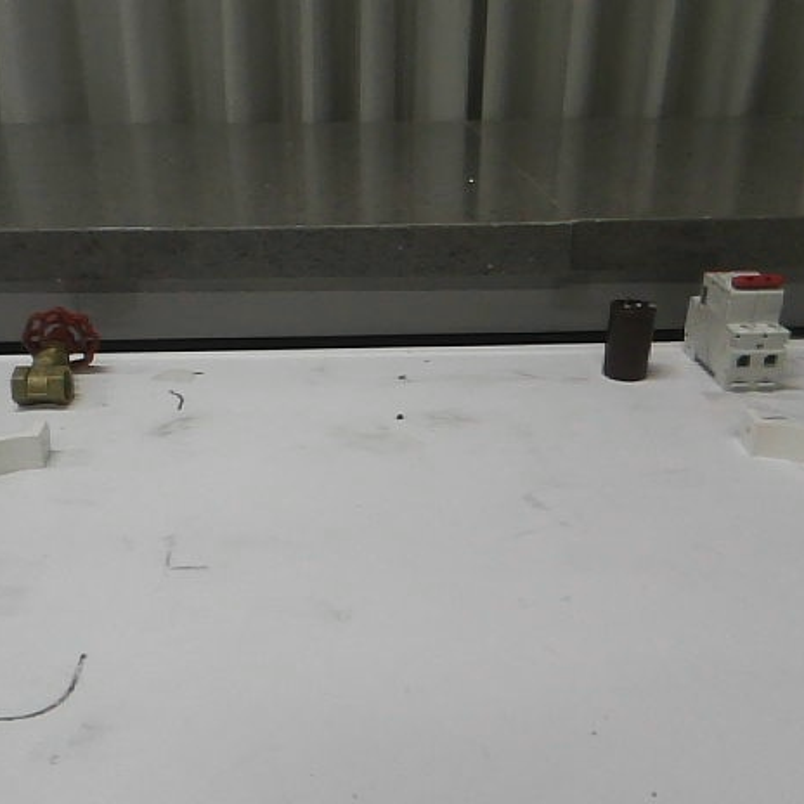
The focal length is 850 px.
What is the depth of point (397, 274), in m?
0.63
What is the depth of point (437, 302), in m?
0.66
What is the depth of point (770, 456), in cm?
48.7
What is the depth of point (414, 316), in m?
0.66
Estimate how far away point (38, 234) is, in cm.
62.1
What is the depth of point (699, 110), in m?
1.28
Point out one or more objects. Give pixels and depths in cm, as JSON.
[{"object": "brass valve red handwheel", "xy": [59, 338], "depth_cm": 60.0}, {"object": "dark brown cylindrical coupling", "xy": [628, 323], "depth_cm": 57.6}]
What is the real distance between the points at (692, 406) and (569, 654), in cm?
27.5
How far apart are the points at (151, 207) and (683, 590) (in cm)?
105.8
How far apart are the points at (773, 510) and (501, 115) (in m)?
0.91
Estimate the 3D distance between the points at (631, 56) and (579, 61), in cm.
11.3
